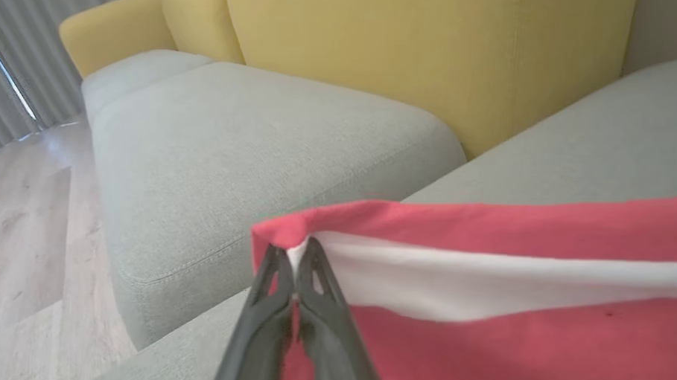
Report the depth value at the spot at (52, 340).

Roughly 789 millimetres.

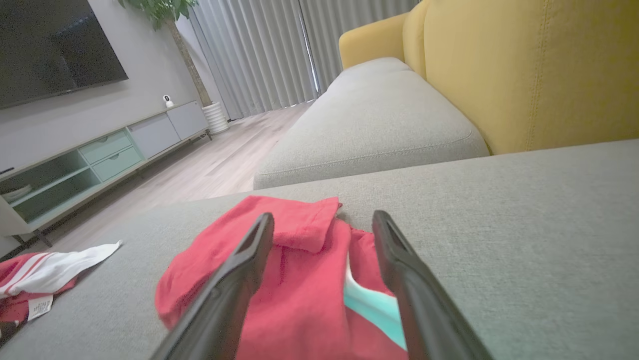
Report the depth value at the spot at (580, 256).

Roughly 163 millimetres.

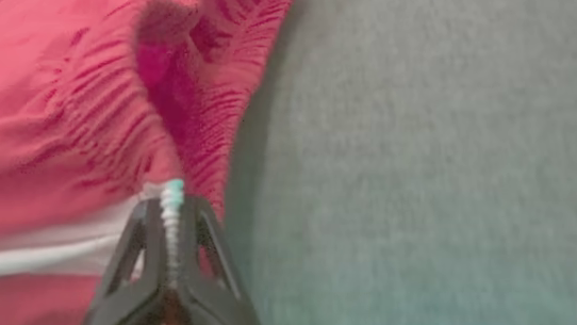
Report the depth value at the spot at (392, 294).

Roughly 131 millimetres.

